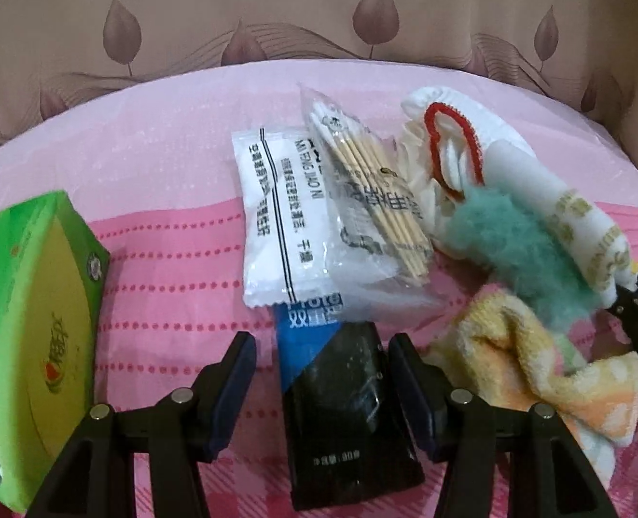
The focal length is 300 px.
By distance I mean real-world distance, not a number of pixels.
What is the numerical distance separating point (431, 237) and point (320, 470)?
119mm

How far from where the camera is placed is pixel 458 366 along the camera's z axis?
9.3 centimetres

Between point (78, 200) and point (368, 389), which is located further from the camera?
point (78, 200)

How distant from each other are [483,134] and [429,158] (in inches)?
1.28

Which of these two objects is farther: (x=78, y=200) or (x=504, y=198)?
(x=78, y=200)

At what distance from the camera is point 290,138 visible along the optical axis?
153 mm

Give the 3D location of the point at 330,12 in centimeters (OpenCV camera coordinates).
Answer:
(1.2, -25.2, 22.6)

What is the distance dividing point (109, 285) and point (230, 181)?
0.310ft

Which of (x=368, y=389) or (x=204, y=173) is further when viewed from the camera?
(x=204, y=173)

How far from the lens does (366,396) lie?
95 millimetres

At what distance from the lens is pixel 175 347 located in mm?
118

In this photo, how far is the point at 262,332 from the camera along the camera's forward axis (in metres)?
0.124

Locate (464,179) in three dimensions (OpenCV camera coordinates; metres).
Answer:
(0.070, -0.038, 0.128)

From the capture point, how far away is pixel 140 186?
16.9 cm

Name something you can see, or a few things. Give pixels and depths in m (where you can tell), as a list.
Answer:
- green box [12,354]
- white packet [277,219]: 0.116 m
- clear bag [364,200]

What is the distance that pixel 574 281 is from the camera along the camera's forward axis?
8.1cm

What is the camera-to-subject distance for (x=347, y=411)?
92 mm

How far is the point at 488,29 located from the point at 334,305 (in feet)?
1.228
